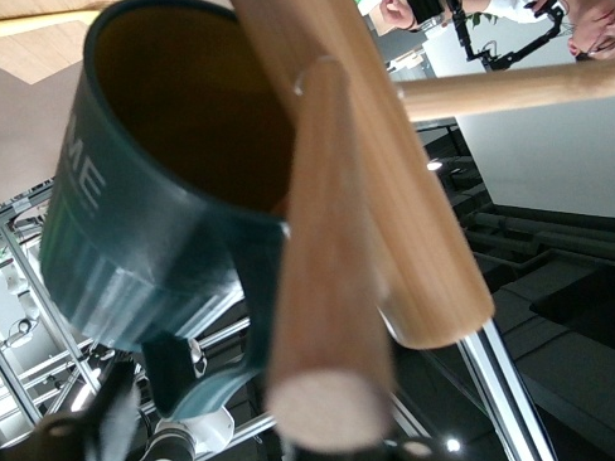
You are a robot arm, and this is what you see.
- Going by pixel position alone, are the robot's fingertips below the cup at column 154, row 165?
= yes
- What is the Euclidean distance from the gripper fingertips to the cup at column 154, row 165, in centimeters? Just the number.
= 9.5
